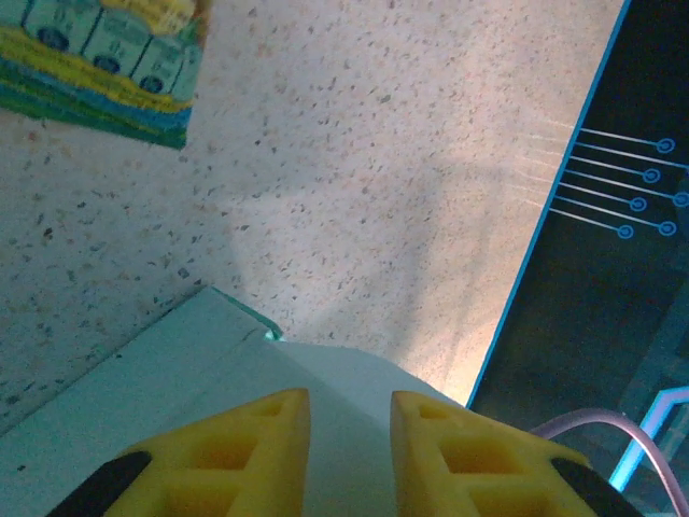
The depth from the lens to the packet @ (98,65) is 8 cm.
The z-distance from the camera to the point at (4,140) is 9 cm.
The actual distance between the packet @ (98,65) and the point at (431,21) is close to 17 cm.
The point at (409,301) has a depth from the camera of 31 cm.
